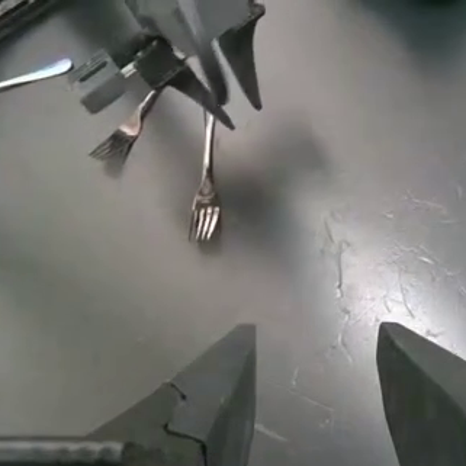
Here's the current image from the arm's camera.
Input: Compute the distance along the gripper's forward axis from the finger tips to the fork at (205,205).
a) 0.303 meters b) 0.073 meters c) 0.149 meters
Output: a
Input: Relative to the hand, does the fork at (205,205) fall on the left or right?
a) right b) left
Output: b
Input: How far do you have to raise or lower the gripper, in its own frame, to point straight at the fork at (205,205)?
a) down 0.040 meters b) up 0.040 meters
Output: a
